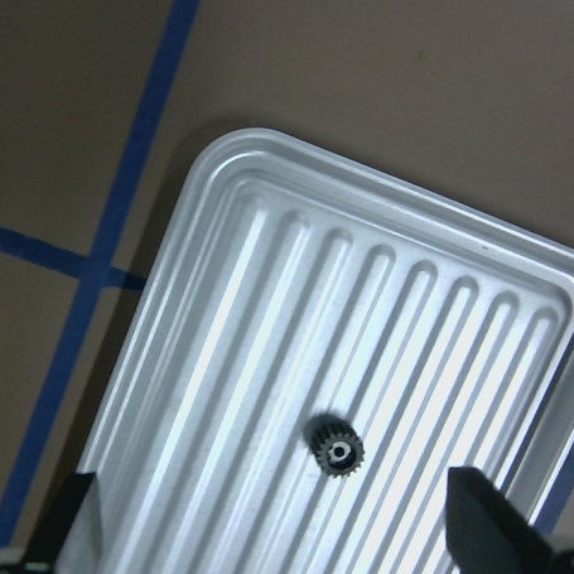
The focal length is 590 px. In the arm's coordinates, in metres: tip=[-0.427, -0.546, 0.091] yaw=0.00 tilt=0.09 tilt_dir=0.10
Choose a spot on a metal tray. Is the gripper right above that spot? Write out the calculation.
Metal tray: at (319, 285)
Where the gripper would land: (236, 388)
Gap right in the picture ≈ 0.036 m
Gap up in the picture ≈ 0.044 m
Picture right, in the arm's axes = (cos(yaw), sin(yaw)) = (cos(0.00), sin(0.00)) = (1.000, 0.000)
Picture up, in the arm's axes = (-sin(yaw), cos(yaw)) = (0.000, 1.000)
Move = gap right × picture right + gap up × picture up = 0.036 × (1.000, 0.000) + 0.044 × (0.000, 1.000) = (0.036, 0.044) m
Target = tip + move = (-0.427, -0.546) + (0.036, 0.044) = (-0.391, -0.502) m
Length of the move = √(0.036² + 0.044²) = 0.057 m
Lined up (within 0.02 m)? 0.057 ≥ 0.02, so no
